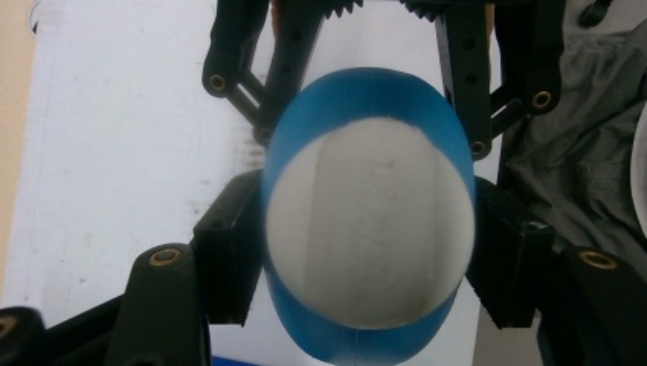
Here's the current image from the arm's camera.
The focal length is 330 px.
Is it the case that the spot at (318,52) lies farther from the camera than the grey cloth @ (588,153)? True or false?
false
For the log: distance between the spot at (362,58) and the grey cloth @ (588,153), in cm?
31 cm
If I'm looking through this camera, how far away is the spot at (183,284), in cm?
6 cm
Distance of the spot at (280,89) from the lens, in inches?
4 in
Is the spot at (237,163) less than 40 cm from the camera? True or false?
true
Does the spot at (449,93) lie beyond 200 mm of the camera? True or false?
false
